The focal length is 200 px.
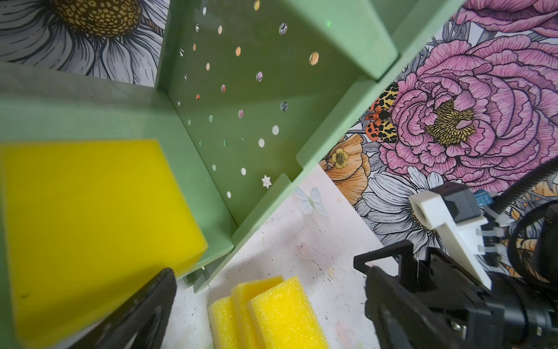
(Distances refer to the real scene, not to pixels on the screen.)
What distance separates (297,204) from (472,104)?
0.468 m

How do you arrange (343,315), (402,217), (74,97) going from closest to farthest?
(74,97)
(343,315)
(402,217)

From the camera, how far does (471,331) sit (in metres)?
0.156

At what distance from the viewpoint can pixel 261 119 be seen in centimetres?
13.9

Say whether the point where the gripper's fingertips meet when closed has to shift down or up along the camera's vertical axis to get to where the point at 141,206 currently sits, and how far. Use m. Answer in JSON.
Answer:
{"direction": "up", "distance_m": 0.031}

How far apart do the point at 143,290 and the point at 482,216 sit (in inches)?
10.73

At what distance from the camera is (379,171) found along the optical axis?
1.987 feet

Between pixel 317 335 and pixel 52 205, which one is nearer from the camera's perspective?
pixel 52 205

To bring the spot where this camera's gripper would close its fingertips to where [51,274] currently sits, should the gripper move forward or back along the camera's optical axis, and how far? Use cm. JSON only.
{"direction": "back", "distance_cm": 2.0}

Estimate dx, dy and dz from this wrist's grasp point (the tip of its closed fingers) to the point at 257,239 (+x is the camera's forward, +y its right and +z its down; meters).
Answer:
(0.234, -0.024, 0.061)

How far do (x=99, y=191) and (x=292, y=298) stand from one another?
8.22 inches

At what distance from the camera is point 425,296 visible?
17.6 cm

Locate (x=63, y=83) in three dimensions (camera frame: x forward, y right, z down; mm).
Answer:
(167, -178, -68)

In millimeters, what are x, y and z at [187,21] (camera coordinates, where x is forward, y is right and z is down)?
(190, -82, -133)

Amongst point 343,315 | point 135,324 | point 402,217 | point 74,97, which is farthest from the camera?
point 402,217

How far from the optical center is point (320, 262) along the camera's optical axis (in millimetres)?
374

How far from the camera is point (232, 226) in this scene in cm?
16.8

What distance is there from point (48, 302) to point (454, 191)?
0.284 meters

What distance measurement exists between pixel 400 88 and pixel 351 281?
494 mm

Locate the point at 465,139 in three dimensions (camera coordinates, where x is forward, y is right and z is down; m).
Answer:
(0.474, 0.470, -0.066)

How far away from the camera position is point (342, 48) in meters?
0.064

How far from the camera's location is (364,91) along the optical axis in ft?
0.267

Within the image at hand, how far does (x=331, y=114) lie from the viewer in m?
0.092

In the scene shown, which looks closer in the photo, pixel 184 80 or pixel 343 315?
pixel 184 80

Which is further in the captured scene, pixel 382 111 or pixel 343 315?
pixel 382 111

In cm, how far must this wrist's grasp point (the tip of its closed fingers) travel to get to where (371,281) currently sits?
4.8

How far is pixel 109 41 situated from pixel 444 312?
20.95 inches
